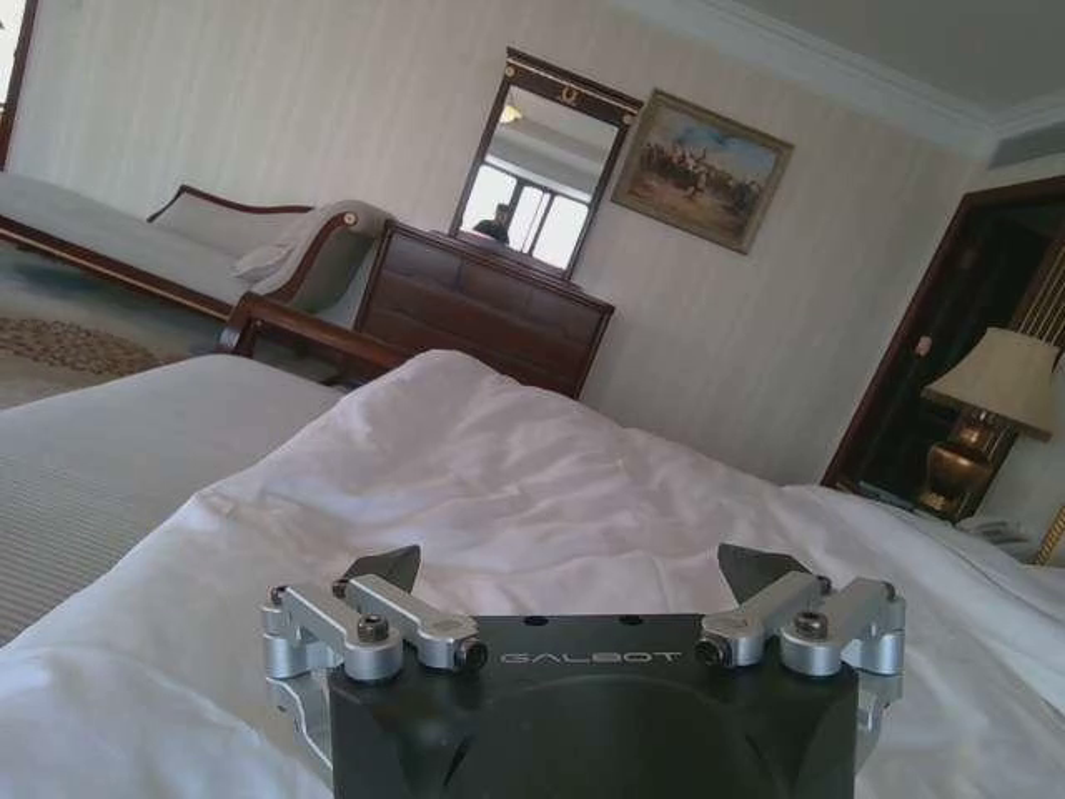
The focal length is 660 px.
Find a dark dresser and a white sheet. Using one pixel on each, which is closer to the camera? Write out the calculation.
Dark dresser: at (441, 292), depth ≈ 312.9 cm
White sheet: at (544, 508), depth ≈ 88.7 cm
Depths: 88.7 < 312.9
Closer: white sheet
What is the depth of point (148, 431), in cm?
104.6
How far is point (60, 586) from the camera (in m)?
0.644
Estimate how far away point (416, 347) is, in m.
3.166
